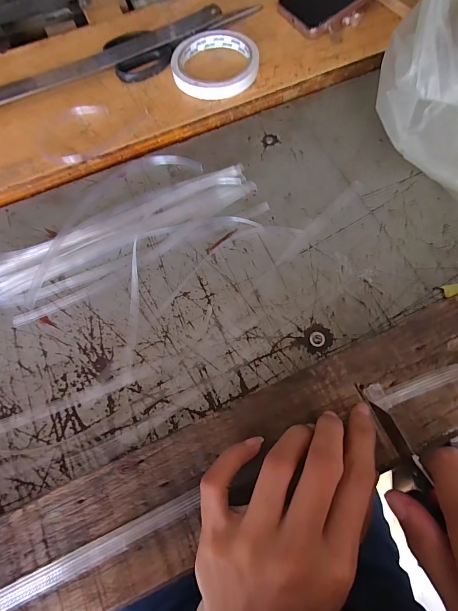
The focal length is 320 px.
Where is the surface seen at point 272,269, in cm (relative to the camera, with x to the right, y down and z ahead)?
(3.8, -3.1, 27.6)

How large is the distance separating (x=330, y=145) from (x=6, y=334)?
0.352 meters

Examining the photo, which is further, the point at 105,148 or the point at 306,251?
the point at 105,148

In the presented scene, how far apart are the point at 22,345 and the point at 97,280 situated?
80 mm

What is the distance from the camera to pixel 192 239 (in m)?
0.290

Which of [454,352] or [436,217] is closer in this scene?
[454,352]

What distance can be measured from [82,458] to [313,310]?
0.687ft

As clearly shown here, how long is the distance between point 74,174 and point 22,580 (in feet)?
1.062

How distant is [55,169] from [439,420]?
38.4 cm

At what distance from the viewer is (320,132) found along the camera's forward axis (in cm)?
32.9

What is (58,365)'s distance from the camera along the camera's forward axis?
0.838ft

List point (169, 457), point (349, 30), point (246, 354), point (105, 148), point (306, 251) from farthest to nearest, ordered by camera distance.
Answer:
1. point (349, 30)
2. point (105, 148)
3. point (306, 251)
4. point (246, 354)
5. point (169, 457)

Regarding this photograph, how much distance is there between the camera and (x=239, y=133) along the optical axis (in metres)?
0.333

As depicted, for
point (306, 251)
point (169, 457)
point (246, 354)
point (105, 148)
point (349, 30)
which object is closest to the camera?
point (169, 457)

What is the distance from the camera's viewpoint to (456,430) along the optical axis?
0.229m

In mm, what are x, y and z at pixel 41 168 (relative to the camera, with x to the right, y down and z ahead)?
(-188, -137, 315)

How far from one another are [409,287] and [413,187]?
10.5 cm

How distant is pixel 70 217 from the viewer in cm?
30.3

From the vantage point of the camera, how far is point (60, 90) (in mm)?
343

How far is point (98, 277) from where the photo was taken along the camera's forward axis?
0.931ft

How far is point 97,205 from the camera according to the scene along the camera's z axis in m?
0.310

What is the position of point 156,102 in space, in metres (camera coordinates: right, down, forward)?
(-0.078, -0.220, 0.342)
